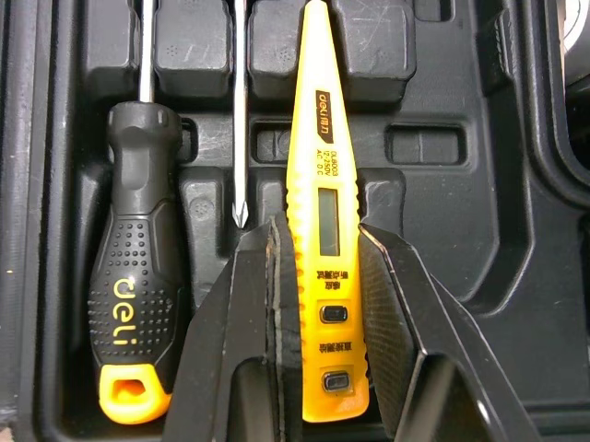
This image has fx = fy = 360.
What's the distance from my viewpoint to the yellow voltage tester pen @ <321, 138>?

~9.7 centimetres.

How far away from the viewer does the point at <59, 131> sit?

~9.8 centimetres.

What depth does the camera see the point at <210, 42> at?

~10.6 centimetres.

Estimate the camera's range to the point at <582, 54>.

~13.6 centimetres.

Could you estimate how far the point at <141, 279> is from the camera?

~9.6 centimetres.

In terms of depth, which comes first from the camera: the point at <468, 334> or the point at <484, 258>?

The point at <468, 334>.

